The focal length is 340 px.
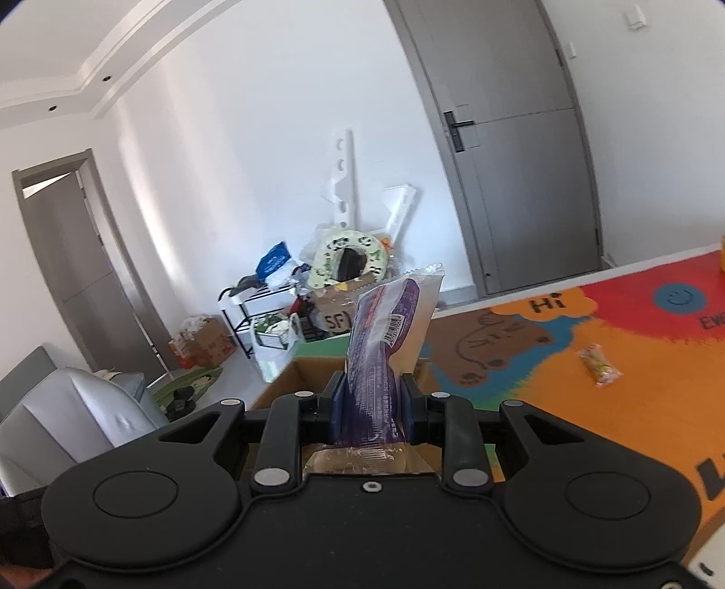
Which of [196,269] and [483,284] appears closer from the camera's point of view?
[483,284]

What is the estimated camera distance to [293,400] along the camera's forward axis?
9.3cm

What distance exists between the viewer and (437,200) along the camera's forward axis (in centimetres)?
178.9

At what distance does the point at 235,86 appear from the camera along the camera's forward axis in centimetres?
163.5

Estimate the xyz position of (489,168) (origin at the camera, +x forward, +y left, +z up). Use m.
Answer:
(1.661, -0.629, 0.703)

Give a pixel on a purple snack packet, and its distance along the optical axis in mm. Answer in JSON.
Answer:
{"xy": [384, 335], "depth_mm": 135}

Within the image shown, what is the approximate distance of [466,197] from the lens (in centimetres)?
175.7

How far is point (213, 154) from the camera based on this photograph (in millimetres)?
1856

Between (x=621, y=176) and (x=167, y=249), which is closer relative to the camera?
(x=621, y=176)

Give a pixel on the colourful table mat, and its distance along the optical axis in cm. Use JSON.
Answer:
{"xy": [588, 407], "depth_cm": 27.4}

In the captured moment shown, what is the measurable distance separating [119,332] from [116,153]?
4.719 feet

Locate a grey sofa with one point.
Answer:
[81,407]

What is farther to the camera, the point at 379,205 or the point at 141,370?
the point at 141,370

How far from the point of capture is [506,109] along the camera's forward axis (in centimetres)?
149.7

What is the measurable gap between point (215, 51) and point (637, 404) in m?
2.433

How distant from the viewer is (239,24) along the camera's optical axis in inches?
56.41

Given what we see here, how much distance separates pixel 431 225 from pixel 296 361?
1.639 meters

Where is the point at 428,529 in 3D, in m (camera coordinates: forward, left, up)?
(0.044, -0.009, -0.037)

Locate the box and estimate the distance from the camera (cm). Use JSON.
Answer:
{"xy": [299, 367], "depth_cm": 34.6}

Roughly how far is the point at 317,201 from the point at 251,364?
3.837 ft

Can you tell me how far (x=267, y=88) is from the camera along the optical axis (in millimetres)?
1627

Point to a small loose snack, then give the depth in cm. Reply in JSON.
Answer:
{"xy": [598, 362], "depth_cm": 30.0}
